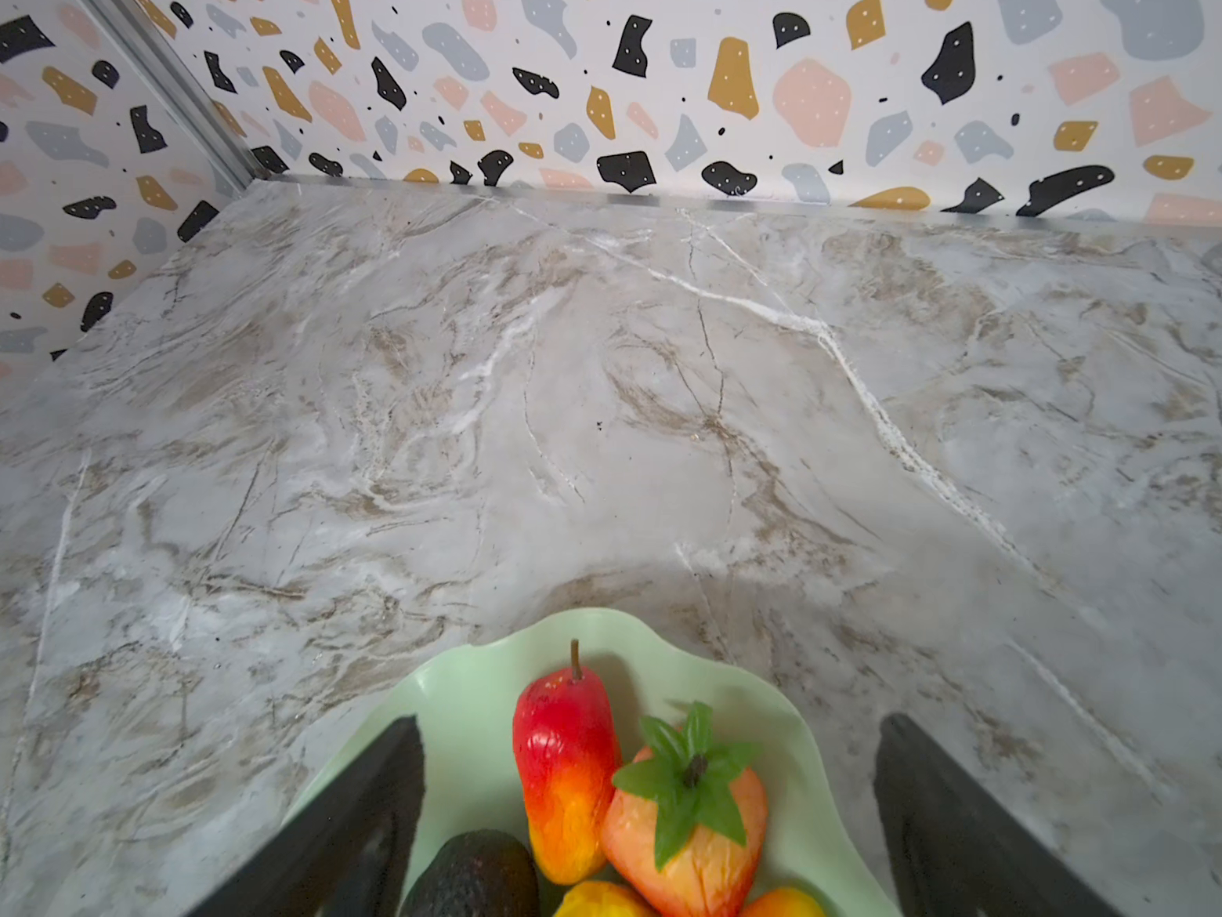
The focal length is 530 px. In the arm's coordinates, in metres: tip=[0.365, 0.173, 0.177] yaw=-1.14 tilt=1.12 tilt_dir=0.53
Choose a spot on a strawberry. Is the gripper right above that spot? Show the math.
Strawberry: pixel (686, 820)
Going straight down, the gripper lands at: (699, 792)
Error right in the image ≈ -0.004 m
Error up in the image ≈ -0.007 m
Image right, in the arm's axes = (cos(yaw), sin(yaw)) = (cos(-1.14), sin(-1.14)) = (0.418, -0.909)
Image up, in the arm's axes = (-sin(yaw), cos(yaw)) = (0.909, 0.418)
Move = error right × image right + error up × image up = -0.004 × (0.418, -0.909) + (-0.007) × (0.909, 0.418) = (-0.008, 0.001) m
New position = tip + move = (0.365, 0.173) + (-0.008, 0.001) = (0.357, 0.174) m
Distance to move = √((-0.008)² + 0.001²) = 0.008 m
Lined up (within 0.02 m)? 0.008 < 0.02, so yes
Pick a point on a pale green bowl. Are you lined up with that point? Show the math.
Pale green bowl: pixel (461, 690)
Going straight down, the gripper lands at: (699, 792)
Error right in the image ≈ -0.097 m
Error up in the image ≈ 0.037 m
Image right, in the arm's axes = (cos(yaw), sin(yaw)) = (cos(-1.14), sin(-1.14)) = (0.418, -0.909)
Image up, in the arm's axes = (-sin(yaw), cos(yaw)) = (0.909, 0.418)
Move = error right × image right + error up × image up = -0.097 × (0.418, -0.909) + 0.037 × (0.909, 0.418) = (-0.007, 0.104) m
New position = tip + move = (0.365, 0.173) + (-0.007, 0.104) = (0.358, 0.277) m
Distance to move = √((-0.007)² + 0.104²) = 0.104 m
Lined up (within 0.02 m)? 0.104 ≥ 0.02, so no
